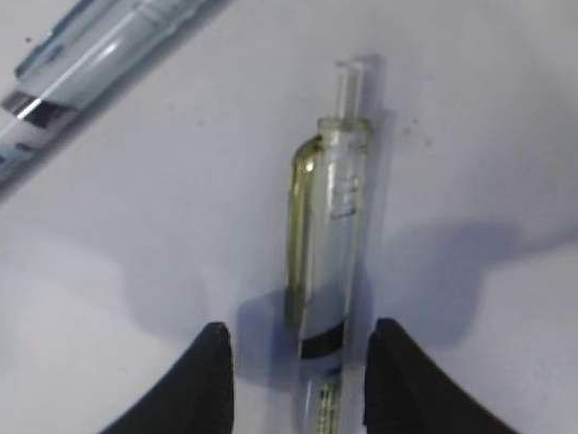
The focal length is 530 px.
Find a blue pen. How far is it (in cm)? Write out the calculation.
Pixel: (83, 46)
Endpoints: (30, 50), (83, 108)
Apparent size = √((83 − 30)² + (108 − 50)²) = 79 px
Actual size ≈ 1.5 cm
Distance = focal length × actual size ÷ apparent size = 530 × 1.5 ÷ 79 = 10.1 cm
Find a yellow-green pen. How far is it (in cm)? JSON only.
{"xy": [325, 310], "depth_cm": 11.3}
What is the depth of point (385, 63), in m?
0.108
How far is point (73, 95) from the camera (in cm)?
10.4
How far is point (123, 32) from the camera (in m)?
0.100
